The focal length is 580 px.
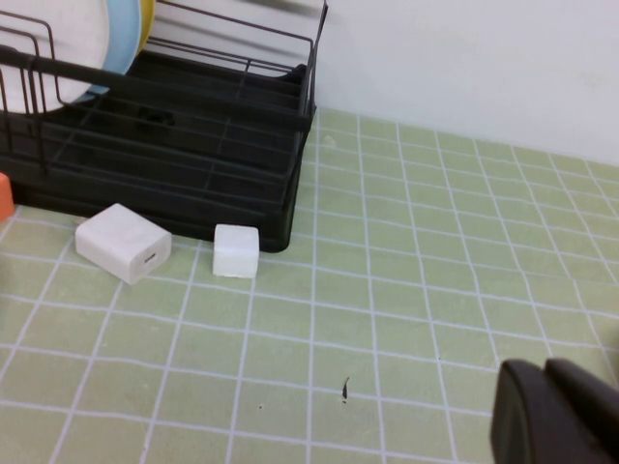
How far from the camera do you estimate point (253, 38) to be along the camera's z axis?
27.11 inches

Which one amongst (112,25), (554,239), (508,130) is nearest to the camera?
(112,25)

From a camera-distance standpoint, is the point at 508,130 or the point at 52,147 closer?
the point at 52,147

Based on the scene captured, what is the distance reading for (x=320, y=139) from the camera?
2.147 ft

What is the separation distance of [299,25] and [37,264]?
404 millimetres

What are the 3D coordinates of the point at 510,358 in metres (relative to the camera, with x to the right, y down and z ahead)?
(0.160, 0.090, 0.467)

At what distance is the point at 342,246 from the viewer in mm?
525

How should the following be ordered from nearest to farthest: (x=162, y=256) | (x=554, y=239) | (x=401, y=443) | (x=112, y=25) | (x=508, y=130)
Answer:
(x=401, y=443), (x=162, y=256), (x=112, y=25), (x=554, y=239), (x=508, y=130)

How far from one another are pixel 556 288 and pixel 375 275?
176 millimetres

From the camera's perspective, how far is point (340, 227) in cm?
54.5

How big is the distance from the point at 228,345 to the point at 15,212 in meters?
0.210

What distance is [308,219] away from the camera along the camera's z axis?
0.543 m

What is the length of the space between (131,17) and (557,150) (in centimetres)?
53.3

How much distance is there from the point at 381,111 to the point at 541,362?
0.379m

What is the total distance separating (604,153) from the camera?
2.469 ft

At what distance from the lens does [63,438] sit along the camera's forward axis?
345mm

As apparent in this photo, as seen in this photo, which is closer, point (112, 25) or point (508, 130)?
point (112, 25)

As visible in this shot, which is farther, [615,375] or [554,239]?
[554,239]

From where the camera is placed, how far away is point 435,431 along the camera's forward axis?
0.402 metres

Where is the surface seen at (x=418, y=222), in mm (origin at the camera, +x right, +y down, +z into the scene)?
(109, -21, 576)

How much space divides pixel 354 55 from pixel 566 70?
246 millimetres

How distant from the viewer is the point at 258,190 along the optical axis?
0.512 m

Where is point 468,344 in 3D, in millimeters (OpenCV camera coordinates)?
(128, 80, 468)
